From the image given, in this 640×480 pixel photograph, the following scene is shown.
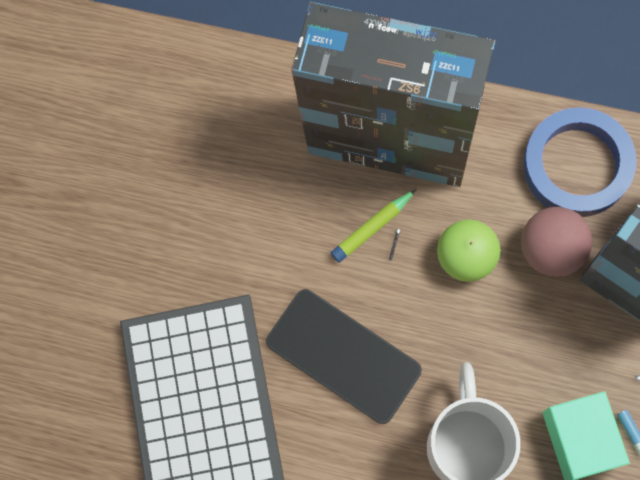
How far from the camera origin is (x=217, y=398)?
40.61 inches

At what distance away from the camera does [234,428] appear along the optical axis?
1.024 meters

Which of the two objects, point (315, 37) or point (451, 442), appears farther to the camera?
point (451, 442)

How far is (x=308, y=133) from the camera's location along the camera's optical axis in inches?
40.99

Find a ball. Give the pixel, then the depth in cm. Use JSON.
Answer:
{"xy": [556, 241], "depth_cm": 100.0}

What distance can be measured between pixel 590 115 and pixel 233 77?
0.366m

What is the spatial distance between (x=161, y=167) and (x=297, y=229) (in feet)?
0.512

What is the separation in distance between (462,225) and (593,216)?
0.470 ft

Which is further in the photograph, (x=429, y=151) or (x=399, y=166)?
(x=399, y=166)

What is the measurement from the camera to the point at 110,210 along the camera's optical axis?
1.101 metres

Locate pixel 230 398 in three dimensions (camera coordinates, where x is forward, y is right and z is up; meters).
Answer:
(1.031, -0.085, -0.151)

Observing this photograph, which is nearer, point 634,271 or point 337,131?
point 634,271

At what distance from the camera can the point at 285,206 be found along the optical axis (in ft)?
3.582

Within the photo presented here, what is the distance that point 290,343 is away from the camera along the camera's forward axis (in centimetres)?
104.9

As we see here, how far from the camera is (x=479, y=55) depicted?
2.909ft

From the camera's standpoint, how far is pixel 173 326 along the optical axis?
105.1 cm

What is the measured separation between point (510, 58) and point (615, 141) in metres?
0.826

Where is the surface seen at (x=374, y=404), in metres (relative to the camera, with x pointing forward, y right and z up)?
(1.030, 0.052, -0.157)
